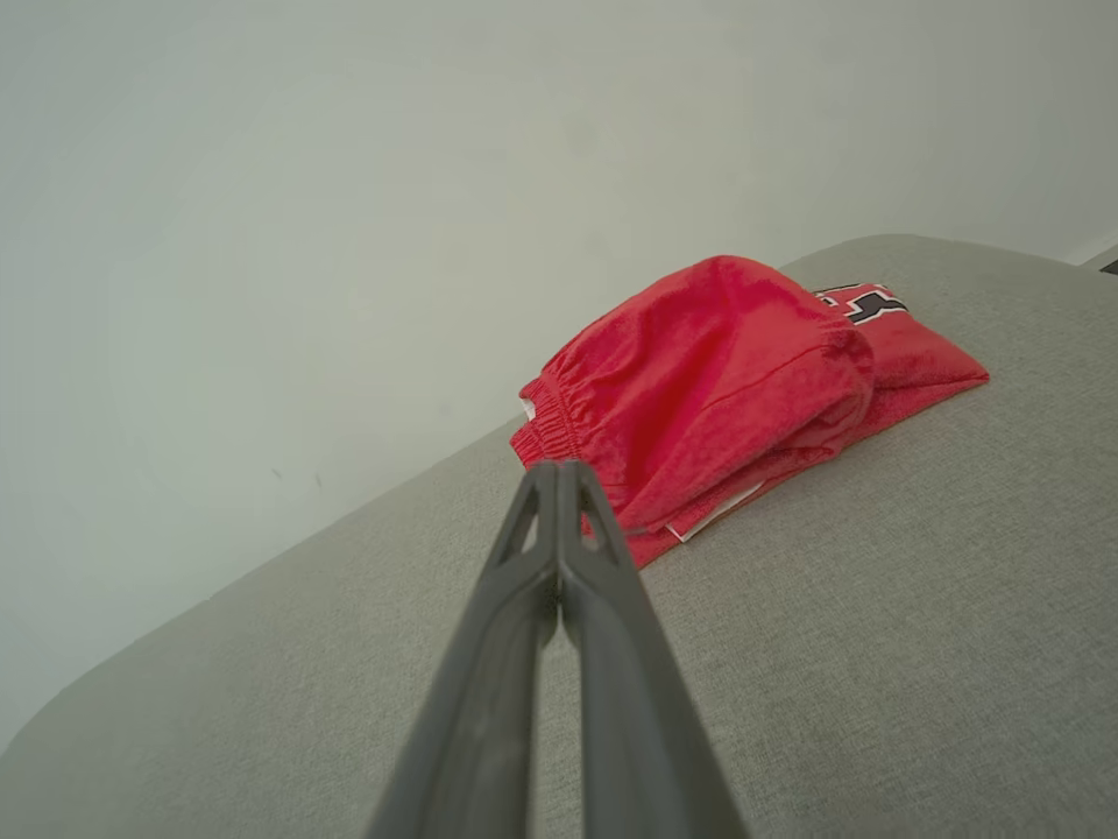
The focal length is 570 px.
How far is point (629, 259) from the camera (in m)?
0.58
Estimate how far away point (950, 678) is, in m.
0.20
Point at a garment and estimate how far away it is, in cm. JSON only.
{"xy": [723, 382], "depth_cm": 31.1}
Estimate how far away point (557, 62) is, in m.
0.51
